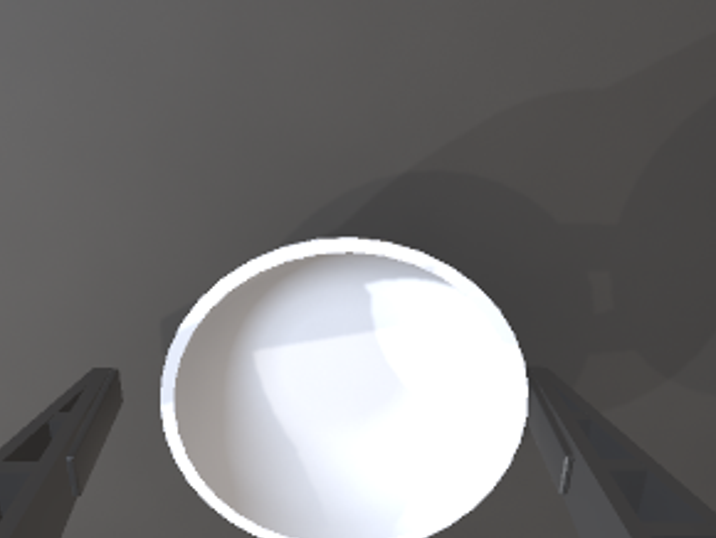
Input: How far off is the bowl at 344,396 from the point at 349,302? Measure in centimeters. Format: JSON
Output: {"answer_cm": 2.6}
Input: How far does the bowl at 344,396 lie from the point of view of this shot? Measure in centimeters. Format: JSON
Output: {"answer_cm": 18.2}
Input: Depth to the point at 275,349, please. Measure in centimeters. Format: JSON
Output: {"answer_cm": 17.7}
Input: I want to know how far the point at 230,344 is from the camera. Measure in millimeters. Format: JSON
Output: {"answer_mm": 171}
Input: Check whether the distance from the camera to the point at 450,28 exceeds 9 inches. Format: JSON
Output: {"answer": false}
